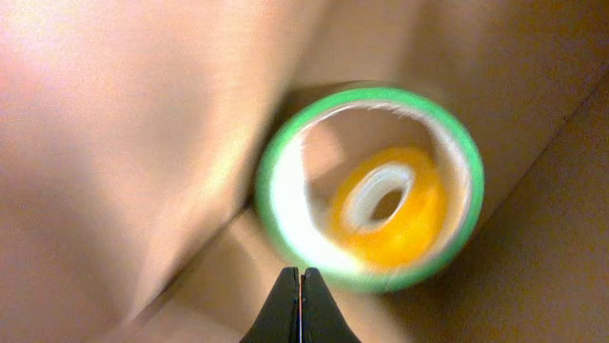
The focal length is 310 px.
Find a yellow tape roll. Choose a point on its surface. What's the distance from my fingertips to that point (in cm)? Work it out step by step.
Where the fingertips would meet: pixel (301, 282), depth ≈ 9.5 cm
Yellow tape roll: pixel (390, 242), depth ≈ 14.1 cm
Ahead = object depth - fingertip depth = 14.1 - 9.5 = 4.6 cm
Right of the fingertips ≈ 4.0 cm
Down from the fingertips ≈ -0.2 cm
Total distance = √(ahead² + right² + down²) = √(4.6² + 4.0² + (-0.2)²) = 6.1 cm
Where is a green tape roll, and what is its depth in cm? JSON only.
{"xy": [301, 242], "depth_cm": 14.7}
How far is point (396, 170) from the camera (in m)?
0.16
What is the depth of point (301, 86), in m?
0.17
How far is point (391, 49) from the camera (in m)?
0.15
